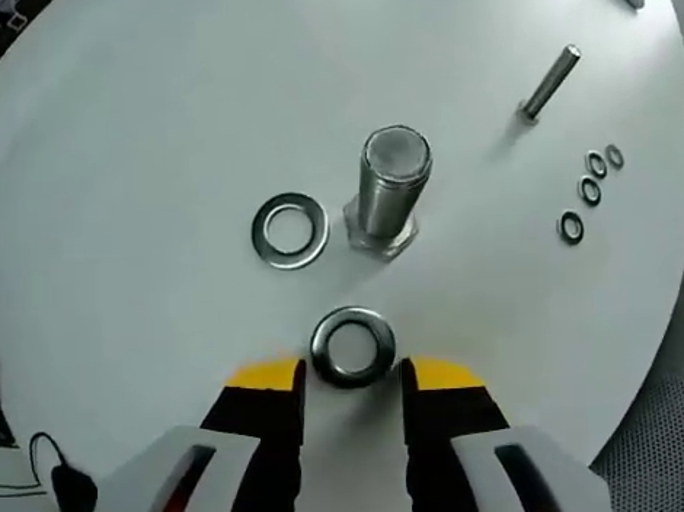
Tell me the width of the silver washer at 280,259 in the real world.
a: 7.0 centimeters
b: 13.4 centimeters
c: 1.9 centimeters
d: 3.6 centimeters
d
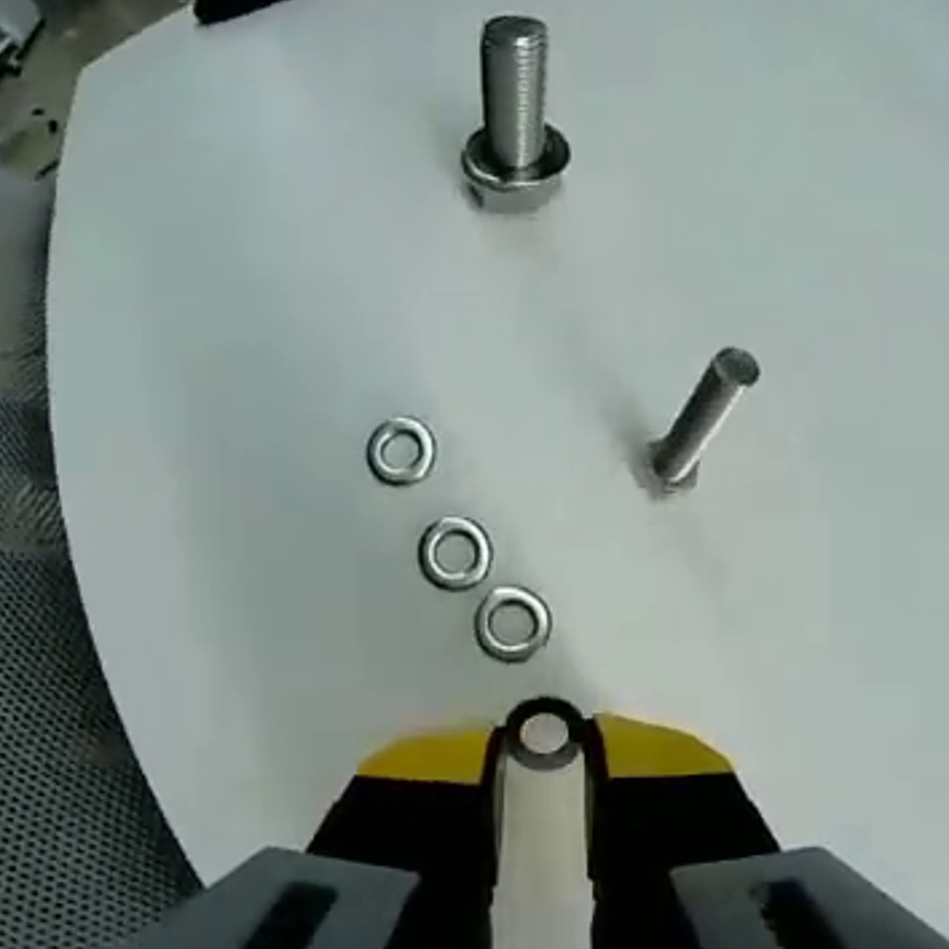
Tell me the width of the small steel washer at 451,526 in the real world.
1.9 centimeters
